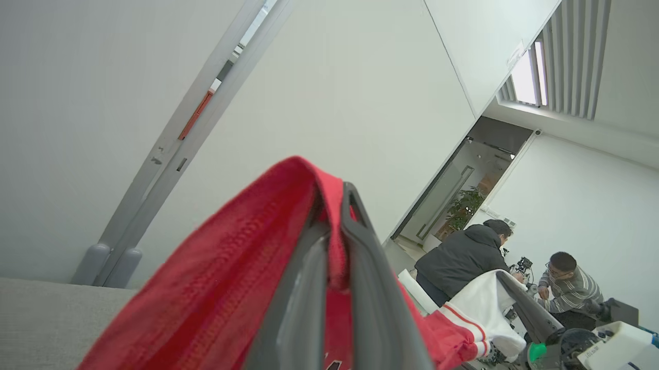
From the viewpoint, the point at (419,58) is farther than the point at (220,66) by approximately 12.1 in.
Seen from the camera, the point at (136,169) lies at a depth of 20.8 in.
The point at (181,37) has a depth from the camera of 18.7 in.
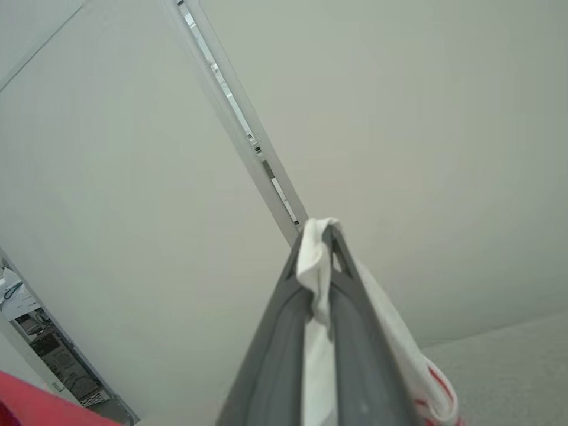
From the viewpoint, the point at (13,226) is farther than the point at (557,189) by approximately 17.4 in.
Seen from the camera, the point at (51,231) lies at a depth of 37.2 in.
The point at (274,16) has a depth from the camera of 23.7 in.
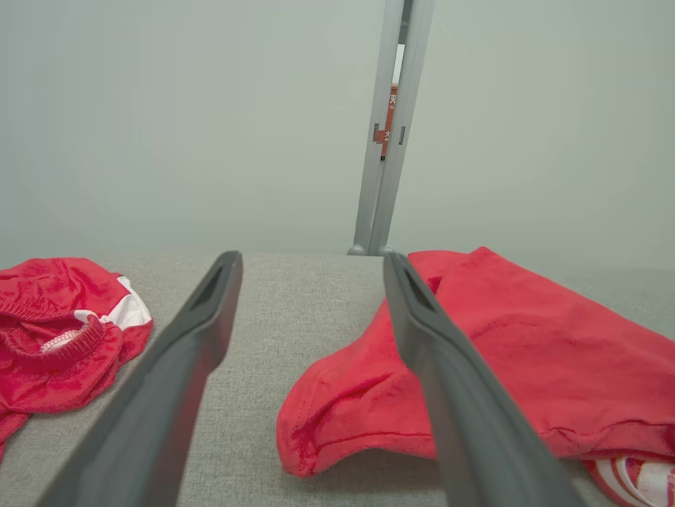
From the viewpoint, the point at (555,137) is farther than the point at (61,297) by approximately 18.4 in.
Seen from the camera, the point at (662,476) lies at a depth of 8.4 in.
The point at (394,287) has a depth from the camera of 3.8 in.
